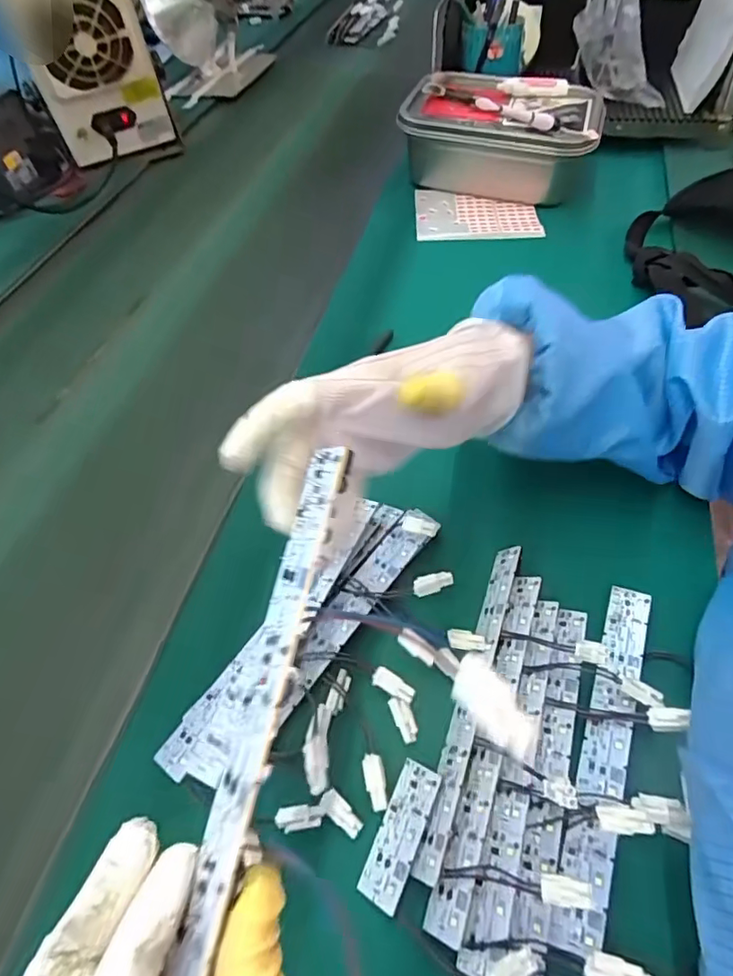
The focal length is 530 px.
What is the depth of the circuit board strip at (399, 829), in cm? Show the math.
Opposite edges: (425, 766), (374, 906)
Real span: about 8.0 cm
Apparent span = sqrt((425 - 374)^2 + (906 - 766)^2) = 149 px
Depth = focal length * real span / apparent span = 530 * 8.0 / 149 = 28.5 cm
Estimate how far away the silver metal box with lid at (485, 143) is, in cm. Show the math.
Opposite edges: (397, 121), (600, 143)
Real span: about 26.5 cm
Apparent span = sqrt((600 - 397)^2 + (143 - 121)^2) = 204 px
Depth = focal length * real span / apparent span = 530 * 26.5 / 204 = 68.8 cm
